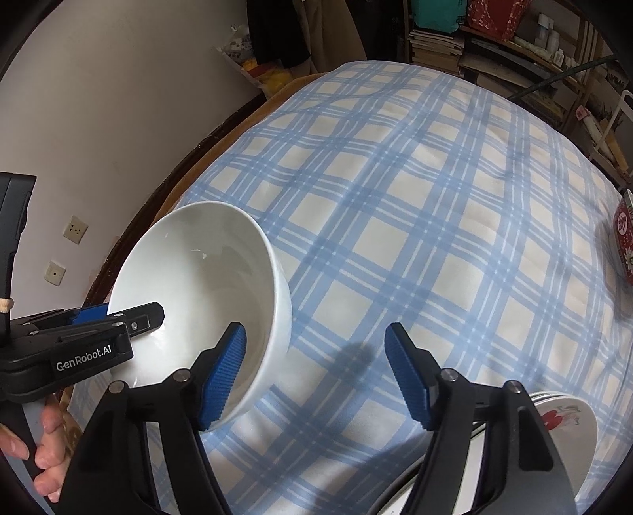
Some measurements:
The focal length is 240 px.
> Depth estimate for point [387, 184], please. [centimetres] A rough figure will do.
roughly 17 cm
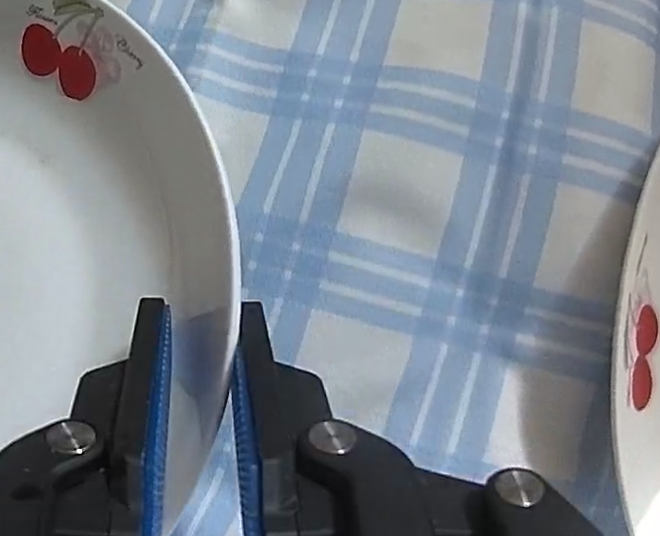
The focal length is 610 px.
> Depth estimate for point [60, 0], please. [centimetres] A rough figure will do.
roughly 13 cm
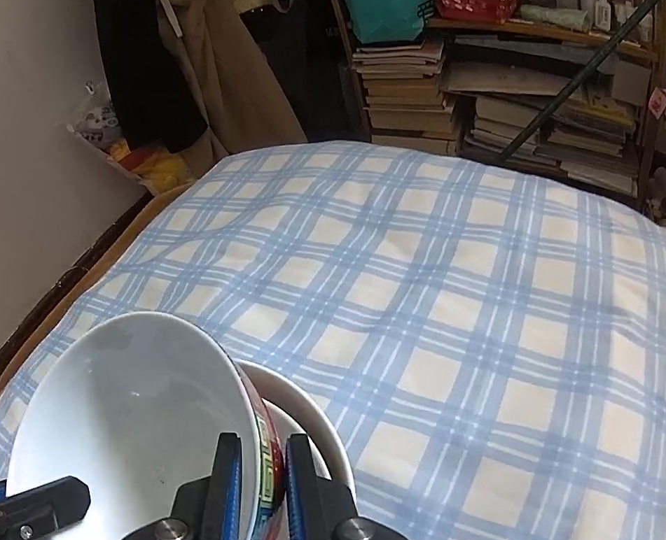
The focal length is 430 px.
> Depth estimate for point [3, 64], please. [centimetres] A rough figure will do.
roughly 71 cm
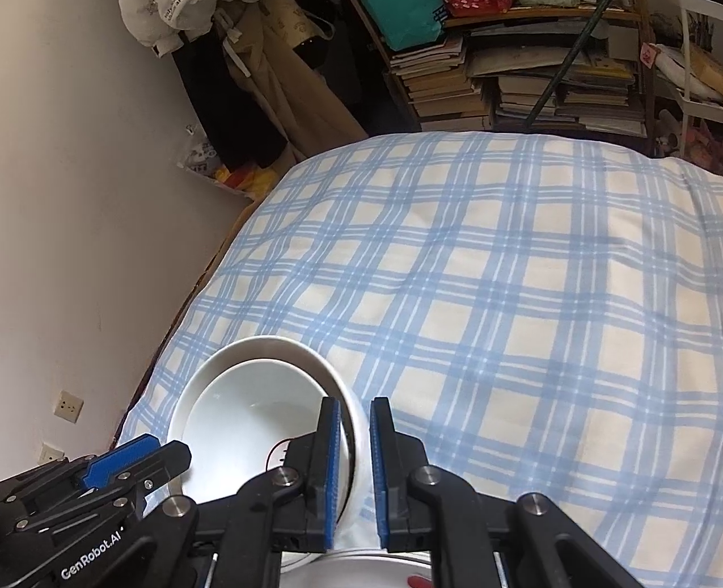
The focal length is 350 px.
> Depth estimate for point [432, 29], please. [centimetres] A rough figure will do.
roughly 64 cm
